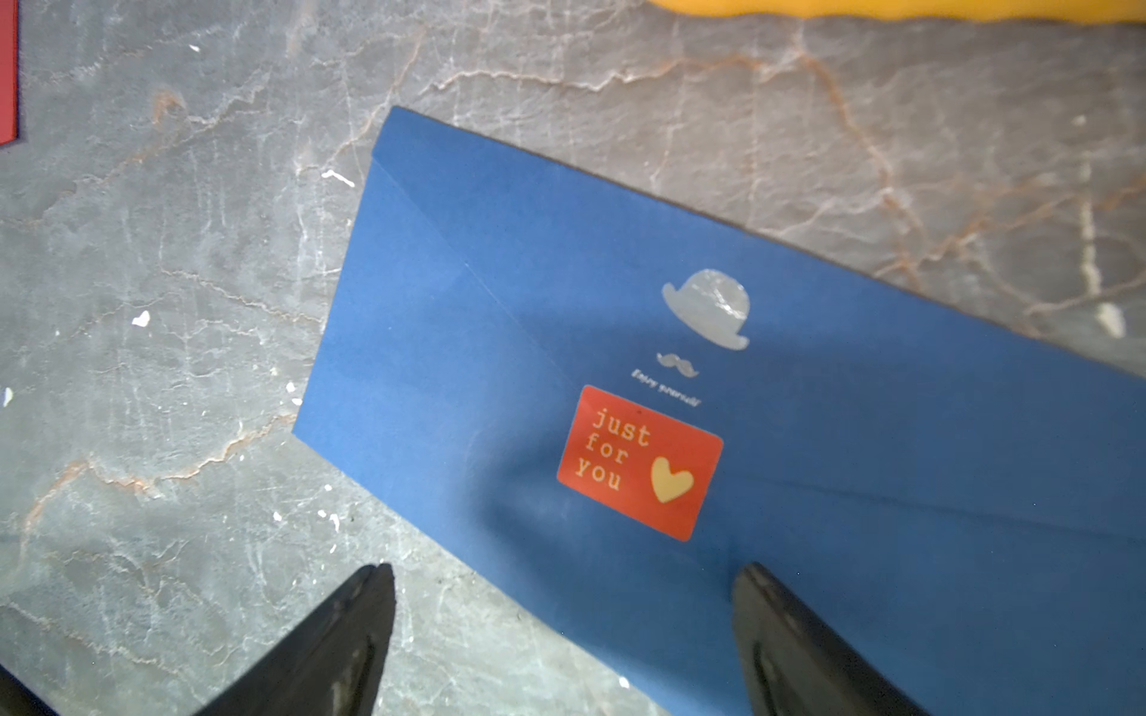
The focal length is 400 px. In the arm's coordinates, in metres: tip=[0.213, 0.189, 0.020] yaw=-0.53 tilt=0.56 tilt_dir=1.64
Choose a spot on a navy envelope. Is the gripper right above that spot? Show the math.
Navy envelope: at (929, 481)
Going straight down, the gripper lands at: (582, 555)
Error right in the picture ~ 0.077 m
Error up in the picture ~ 0.027 m
Picture right, in the arm's axes = (cos(yaw), sin(yaw)) = (cos(-0.53), sin(-0.53)) = (0.863, -0.506)
Picture up, in the arm's axes = (-sin(yaw), cos(yaw)) = (0.506, 0.863)
Move = error right * picture right + error up * picture up = 0.077 * (0.863, -0.506) + 0.027 * (0.506, 0.863) = (0.080, -0.016) m
Target = tip + move = (0.213, 0.189) + (0.080, -0.016) = (0.293, 0.173) m
Length of the move = sqrt(0.080**2 + (-0.016)**2) = 0.082 m
Lined up (within 0.02 m)? 0.082 >= 0.02, so no
